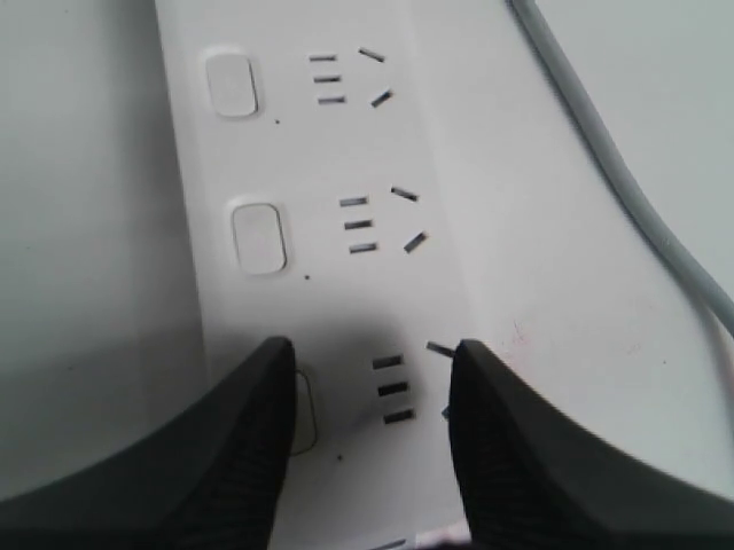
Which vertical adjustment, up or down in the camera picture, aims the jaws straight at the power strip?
up

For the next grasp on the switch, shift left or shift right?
left

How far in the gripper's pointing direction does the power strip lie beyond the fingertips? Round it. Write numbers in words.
one inch

